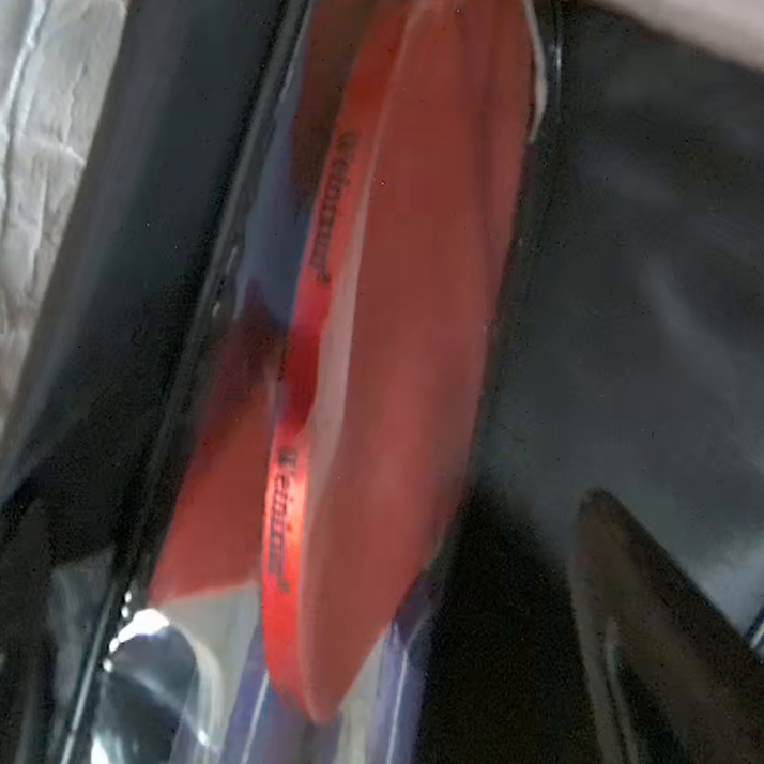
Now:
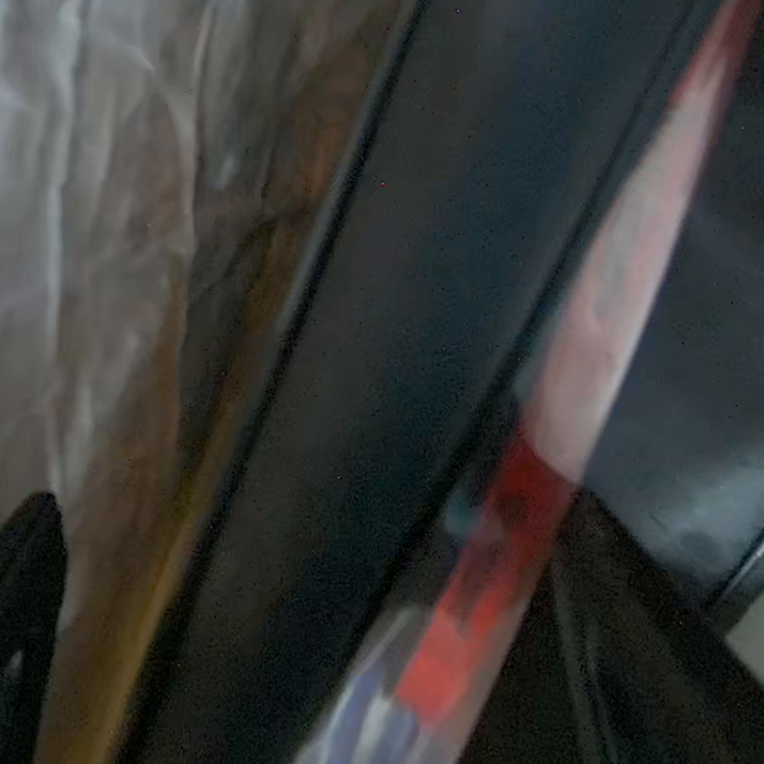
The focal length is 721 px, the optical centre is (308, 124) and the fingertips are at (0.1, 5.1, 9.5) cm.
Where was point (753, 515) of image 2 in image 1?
[740, 612]
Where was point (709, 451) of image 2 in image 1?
[691, 546]
